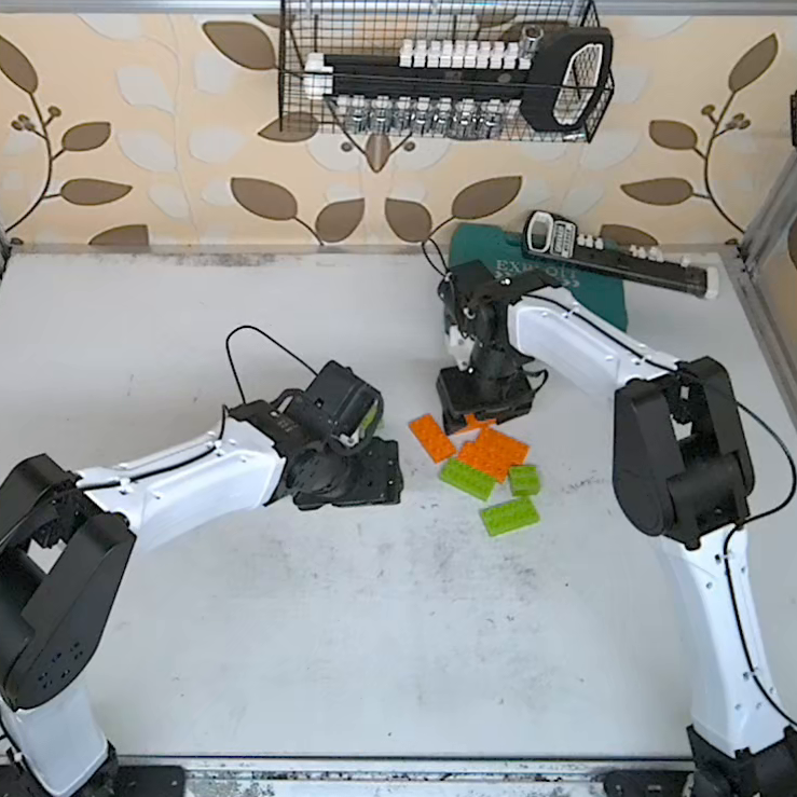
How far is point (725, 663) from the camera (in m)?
0.642
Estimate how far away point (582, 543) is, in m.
0.933
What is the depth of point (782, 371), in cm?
110.8
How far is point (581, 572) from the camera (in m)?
0.909
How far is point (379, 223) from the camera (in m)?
1.234
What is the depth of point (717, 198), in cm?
119.6
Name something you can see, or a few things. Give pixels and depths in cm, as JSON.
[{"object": "socket rail on case", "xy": [546, 234], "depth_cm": 116.0}]
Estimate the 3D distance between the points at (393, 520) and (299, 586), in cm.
13.6
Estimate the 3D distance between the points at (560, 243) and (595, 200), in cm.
11.3
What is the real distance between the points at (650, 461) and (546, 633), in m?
0.350
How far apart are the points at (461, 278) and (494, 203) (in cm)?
35.0
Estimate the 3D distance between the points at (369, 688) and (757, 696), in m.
0.366
